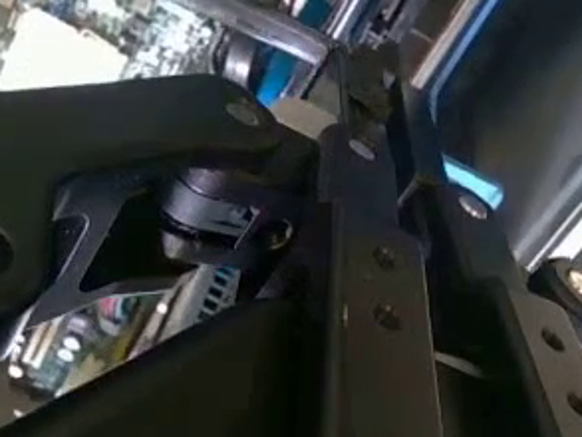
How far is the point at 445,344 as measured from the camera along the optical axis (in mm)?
104

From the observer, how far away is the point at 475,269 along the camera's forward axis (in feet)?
0.346

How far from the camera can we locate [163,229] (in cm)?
10.6

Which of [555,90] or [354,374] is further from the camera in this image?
[555,90]

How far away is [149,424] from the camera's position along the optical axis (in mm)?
70

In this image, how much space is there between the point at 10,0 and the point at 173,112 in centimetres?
24.9

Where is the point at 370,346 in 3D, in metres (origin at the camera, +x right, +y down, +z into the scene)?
(0.008, 0.012, 0.078)

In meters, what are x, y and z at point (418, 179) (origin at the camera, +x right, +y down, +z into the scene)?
(0.020, -0.006, 0.125)

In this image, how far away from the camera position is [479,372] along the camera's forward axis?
0.092 m

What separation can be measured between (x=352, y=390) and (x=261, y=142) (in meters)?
0.044

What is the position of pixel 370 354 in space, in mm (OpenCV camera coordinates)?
(8, 13, 78)

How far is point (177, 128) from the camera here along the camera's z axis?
0.329 ft

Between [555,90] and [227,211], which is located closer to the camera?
[227,211]

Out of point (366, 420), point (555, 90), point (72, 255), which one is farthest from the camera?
point (555, 90)

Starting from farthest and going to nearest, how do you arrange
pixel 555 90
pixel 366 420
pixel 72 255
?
pixel 555 90, pixel 72 255, pixel 366 420

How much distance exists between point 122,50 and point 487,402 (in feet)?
0.888

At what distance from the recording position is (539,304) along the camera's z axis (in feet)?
0.315

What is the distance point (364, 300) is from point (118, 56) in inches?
10.41

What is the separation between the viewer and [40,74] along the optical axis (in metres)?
0.330

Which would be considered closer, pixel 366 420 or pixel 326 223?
pixel 366 420

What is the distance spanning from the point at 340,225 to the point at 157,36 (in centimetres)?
24.5

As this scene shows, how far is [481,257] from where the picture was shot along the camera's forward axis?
109 mm
